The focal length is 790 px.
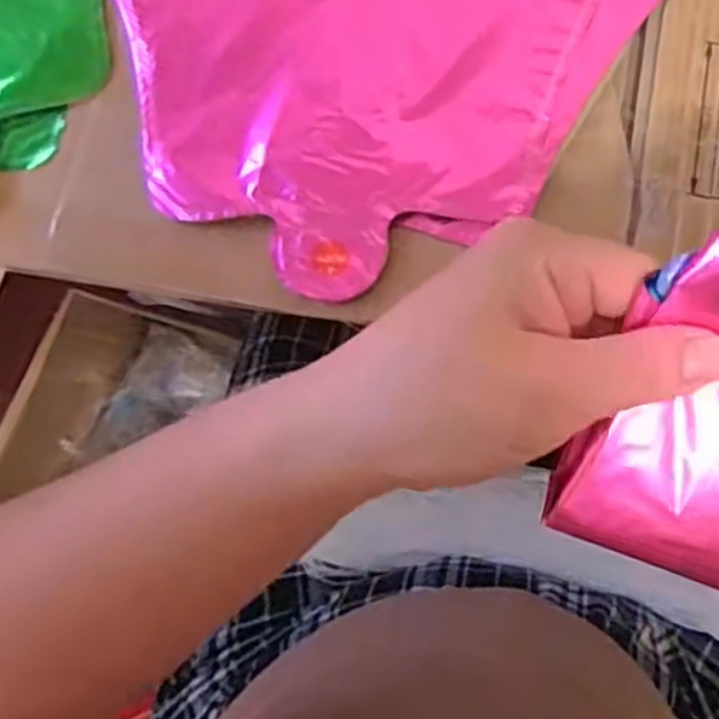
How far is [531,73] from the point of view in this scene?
1.079 ft

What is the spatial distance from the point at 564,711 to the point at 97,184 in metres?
0.313

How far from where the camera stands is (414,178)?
1.092 feet

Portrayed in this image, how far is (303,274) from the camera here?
0.337 meters

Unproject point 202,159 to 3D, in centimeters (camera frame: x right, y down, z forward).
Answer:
(-6.3, -8.9, 35.7)

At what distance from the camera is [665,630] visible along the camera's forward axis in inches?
18.34

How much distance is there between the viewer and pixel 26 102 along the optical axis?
0.381 metres

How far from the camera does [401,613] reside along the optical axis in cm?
44.9

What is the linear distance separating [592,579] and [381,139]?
304 millimetres

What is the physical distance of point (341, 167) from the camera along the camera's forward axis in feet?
1.112

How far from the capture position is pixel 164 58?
372 mm

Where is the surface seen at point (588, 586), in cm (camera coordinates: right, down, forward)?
(14.2, 13.5, 47.9)

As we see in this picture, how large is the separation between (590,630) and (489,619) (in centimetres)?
5.6

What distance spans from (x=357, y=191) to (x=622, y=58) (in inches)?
5.24

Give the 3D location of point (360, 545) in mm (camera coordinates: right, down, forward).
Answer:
(8, 107, 506)

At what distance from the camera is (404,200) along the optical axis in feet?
1.091
